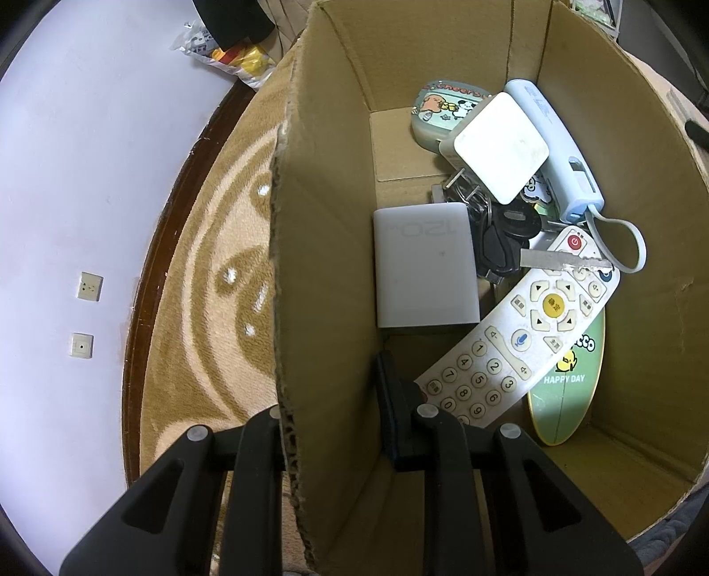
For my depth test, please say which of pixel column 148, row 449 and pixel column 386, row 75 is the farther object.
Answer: Pixel column 148, row 449, I'd say.
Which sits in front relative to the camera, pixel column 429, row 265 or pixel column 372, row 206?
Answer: Pixel column 429, row 265, by the look of it.
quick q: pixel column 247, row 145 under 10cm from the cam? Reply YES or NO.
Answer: NO
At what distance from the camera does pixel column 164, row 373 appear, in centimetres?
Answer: I'd say 21.3cm.
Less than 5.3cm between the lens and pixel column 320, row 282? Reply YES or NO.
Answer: NO
